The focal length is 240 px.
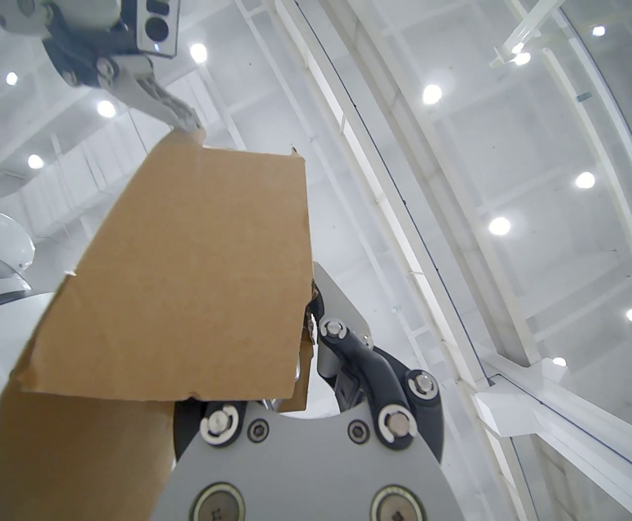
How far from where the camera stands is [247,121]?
5.000 m

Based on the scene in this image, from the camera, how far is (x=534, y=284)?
4.270 meters

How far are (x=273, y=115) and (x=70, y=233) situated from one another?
498.6 cm

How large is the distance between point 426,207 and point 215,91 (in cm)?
496.5

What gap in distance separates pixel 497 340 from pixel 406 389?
6123 mm

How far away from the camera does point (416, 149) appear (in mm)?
4409

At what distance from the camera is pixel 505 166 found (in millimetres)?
4277

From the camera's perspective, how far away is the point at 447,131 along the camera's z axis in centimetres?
443.4

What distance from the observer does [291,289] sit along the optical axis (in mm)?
81

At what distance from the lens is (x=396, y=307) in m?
5.126

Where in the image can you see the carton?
(187, 276)

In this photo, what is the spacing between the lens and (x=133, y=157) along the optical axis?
170.07 inches

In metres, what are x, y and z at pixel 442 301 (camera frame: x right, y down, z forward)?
(2.417, 0.626, 4.199)

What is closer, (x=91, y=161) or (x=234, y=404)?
(x=234, y=404)

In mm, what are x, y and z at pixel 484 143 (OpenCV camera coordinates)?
(3376, -2351, 4315)

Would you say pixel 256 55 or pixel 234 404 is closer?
pixel 234 404

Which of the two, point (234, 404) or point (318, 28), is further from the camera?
point (318, 28)

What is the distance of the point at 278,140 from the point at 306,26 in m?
1.975
